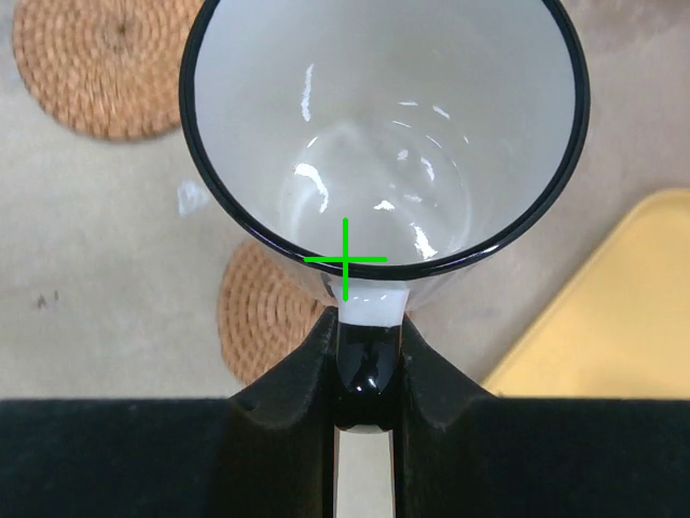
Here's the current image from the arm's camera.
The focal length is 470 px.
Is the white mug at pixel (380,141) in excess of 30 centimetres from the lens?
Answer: no
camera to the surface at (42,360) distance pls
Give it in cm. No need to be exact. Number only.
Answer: 24
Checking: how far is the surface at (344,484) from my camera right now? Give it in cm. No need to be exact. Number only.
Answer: 23
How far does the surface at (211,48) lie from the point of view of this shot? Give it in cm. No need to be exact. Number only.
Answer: 11
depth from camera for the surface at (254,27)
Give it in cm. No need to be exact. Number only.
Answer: 12
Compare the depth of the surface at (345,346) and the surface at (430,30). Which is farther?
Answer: surface at (430,30)
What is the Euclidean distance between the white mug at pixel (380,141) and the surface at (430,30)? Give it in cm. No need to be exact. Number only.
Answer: 4
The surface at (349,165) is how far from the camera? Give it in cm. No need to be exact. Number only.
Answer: 16
